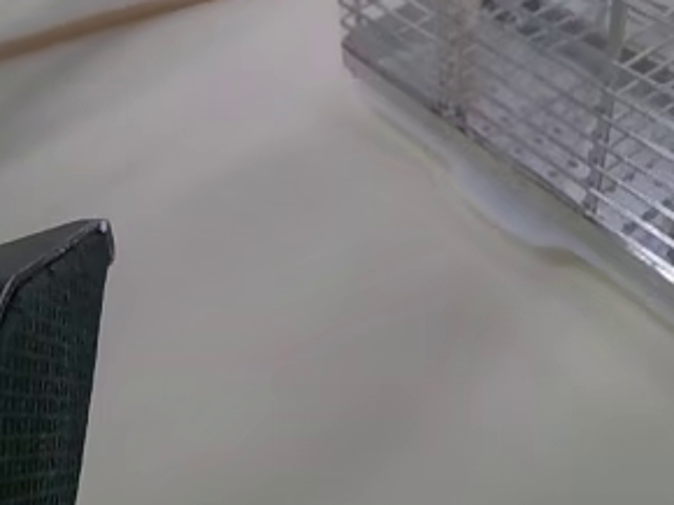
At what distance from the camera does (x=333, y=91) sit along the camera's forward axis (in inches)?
16.13

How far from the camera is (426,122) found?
1.203 ft

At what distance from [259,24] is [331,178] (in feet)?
0.399

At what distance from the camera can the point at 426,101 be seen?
35.8 cm

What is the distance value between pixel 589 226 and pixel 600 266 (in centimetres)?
1.9

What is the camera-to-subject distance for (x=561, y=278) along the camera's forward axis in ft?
1.064

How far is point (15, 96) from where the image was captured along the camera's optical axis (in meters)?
0.429

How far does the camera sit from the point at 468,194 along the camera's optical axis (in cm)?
35.3

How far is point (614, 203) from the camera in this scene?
0.961ft

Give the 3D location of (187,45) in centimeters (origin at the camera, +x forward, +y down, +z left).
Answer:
(44.6, -10.3, 7.4)

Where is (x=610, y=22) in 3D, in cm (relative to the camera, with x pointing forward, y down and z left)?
(24.4, -6.1, -7.1)

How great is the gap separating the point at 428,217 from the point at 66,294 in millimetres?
273

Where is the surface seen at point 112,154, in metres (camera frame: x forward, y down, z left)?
(0.393, -0.043, 0.098)

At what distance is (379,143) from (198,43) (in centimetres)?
12.3

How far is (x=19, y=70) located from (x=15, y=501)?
16.26 inches

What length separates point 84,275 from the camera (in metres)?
0.092

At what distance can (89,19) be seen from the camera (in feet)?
1.506
